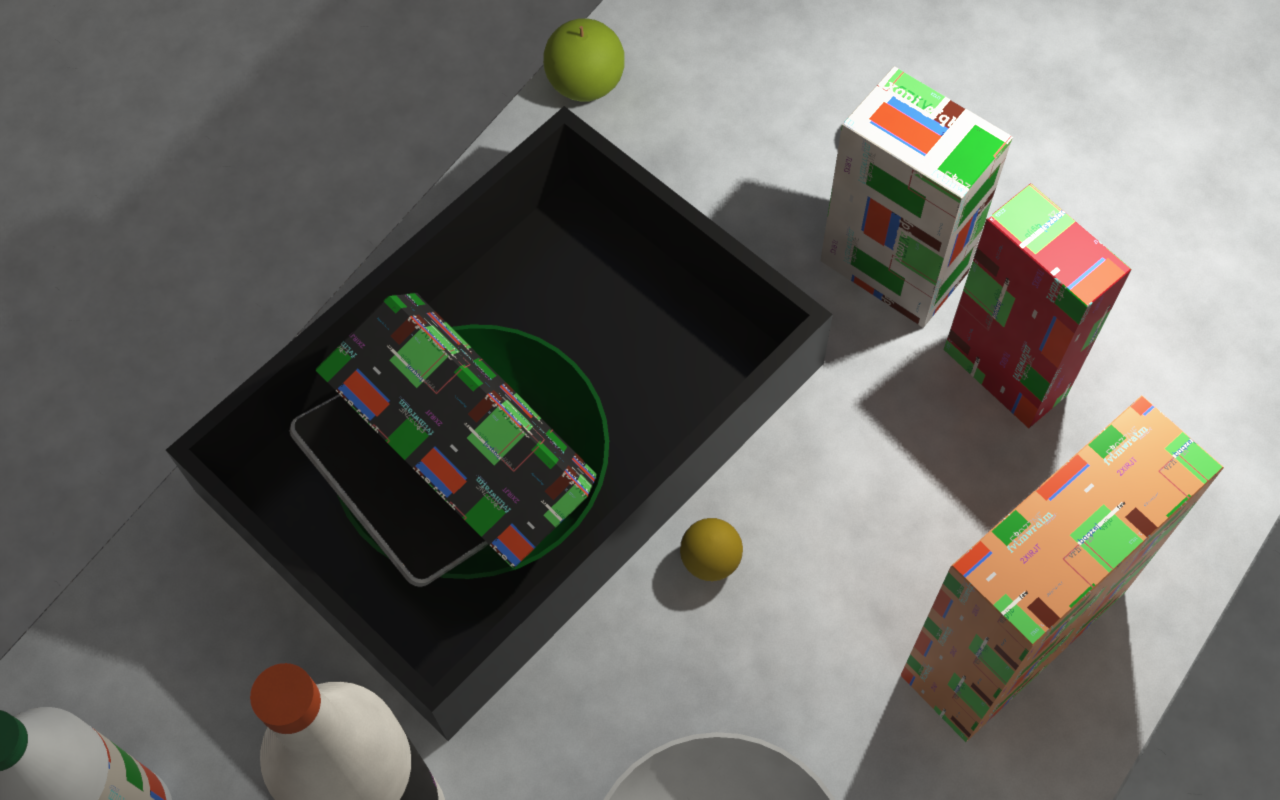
- Which of the spot at column 997, row 83 and the phone at column 385, row 493 is the camera farther from?
- The spot at column 997, row 83.
- What depth would a depth sensor at the camera report for the box at column 458, row 425? Measure in inches. Round it.
- 38 in.
- Is it more than 70 in from the camera to the spot at column 962, row 379? Write 1 for yes and 0 for no.
- 0
- If you measured straight from the phone at column 385, row 493 to the box at column 458, row 425 with a ruler, what would you get? Measure in inches. Round it.
- 4 in.
- Is it the spot at column 974, row 572 or the spot at column 1129, row 309 that's farther from the camera?
- The spot at column 1129, row 309.
